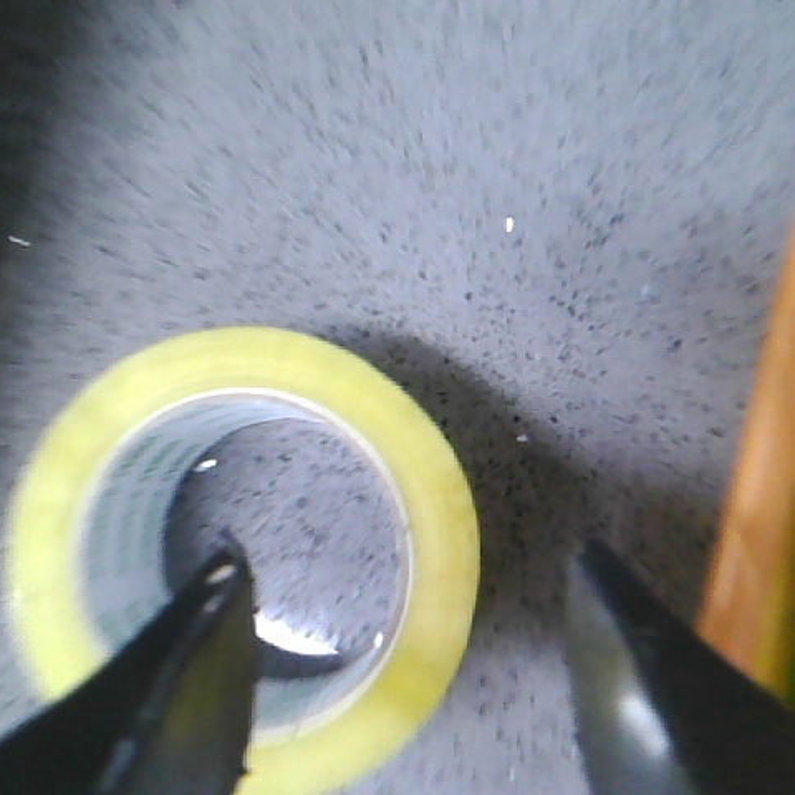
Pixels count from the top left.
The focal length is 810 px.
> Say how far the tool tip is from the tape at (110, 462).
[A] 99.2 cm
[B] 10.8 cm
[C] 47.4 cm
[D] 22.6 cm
[B]
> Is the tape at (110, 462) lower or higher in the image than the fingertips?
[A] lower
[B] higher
[B]
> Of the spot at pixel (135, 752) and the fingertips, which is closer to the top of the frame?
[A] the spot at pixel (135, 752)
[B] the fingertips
[B]
